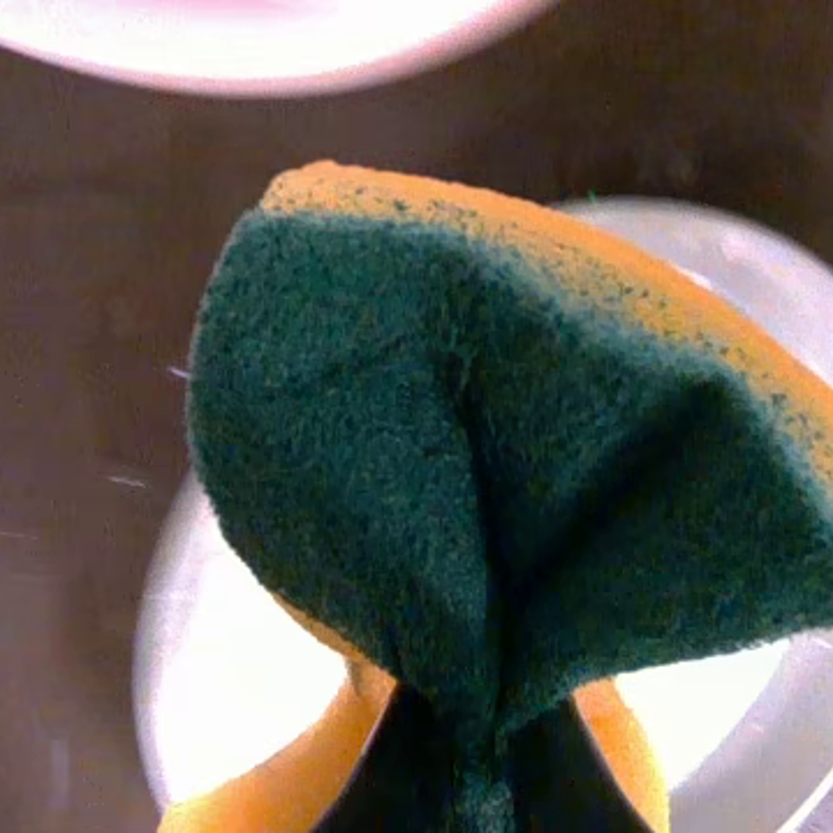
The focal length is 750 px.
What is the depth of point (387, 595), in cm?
7.8
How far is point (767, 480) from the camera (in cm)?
7.1
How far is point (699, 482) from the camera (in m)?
0.074
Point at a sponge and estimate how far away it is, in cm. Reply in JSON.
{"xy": [540, 477], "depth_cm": 7.8}
